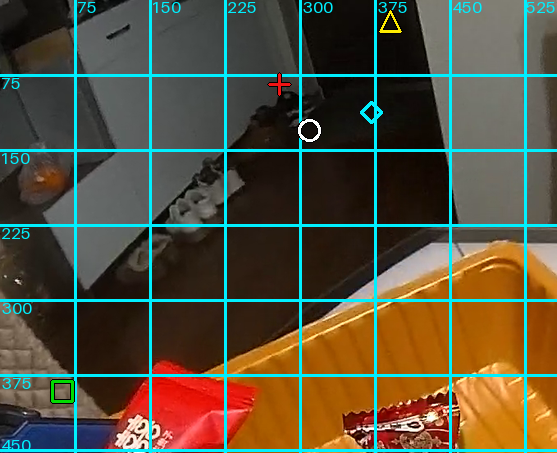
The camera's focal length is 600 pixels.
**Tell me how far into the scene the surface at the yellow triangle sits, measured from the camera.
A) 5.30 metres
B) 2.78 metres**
B

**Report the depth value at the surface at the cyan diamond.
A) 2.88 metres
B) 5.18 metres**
A

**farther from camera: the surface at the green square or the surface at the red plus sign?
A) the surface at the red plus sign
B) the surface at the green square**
A

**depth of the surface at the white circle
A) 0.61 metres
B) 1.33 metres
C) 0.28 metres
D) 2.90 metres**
D

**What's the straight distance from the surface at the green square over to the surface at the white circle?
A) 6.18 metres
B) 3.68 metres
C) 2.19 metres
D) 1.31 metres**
C

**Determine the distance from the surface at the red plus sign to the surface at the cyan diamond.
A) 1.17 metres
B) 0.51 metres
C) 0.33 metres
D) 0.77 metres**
B

